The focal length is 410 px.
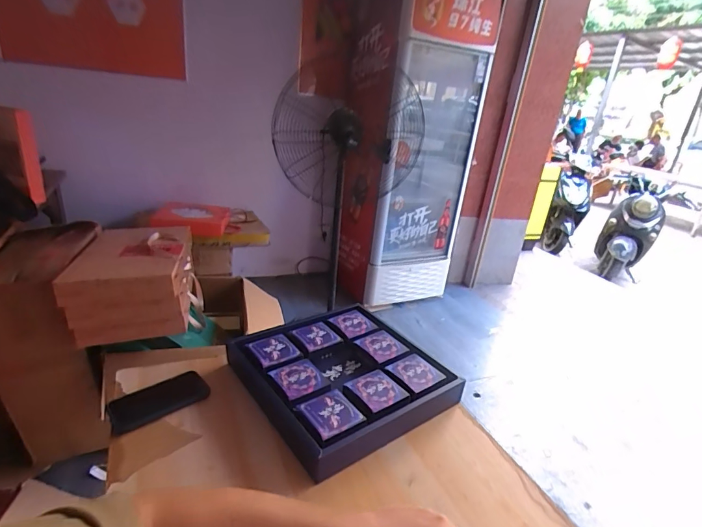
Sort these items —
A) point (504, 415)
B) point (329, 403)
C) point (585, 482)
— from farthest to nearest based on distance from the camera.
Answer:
point (504, 415)
point (585, 482)
point (329, 403)

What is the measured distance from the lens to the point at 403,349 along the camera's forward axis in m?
0.886

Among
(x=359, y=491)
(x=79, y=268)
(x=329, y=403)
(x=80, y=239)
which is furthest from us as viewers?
(x=80, y=239)

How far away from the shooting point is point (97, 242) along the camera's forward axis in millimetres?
1377

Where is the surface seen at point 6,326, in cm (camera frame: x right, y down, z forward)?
(-99.3, 18.1, 118.3)

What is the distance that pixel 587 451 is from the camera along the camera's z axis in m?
1.936

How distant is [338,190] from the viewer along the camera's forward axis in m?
2.046

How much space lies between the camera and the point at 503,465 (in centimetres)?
69.4

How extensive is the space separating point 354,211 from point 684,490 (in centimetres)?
213.6

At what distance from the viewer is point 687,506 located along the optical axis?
1.721 meters

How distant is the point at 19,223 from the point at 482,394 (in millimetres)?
2149

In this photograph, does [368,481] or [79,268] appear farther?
[79,268]

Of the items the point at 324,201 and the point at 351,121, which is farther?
the point at 324,201

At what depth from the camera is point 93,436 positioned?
1.408 m

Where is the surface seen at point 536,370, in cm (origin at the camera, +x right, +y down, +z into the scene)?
(116.2, 66.9, 257.4)

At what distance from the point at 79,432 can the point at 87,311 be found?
50.1 cm

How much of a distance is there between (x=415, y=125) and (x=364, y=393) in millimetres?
1664

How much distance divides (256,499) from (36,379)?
121.5cm

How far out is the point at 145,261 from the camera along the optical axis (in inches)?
50.86

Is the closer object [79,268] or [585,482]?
[79,268]

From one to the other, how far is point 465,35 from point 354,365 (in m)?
2.232

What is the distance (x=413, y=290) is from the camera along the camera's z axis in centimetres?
293.9

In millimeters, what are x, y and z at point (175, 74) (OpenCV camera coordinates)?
(-873, -941, 2048)
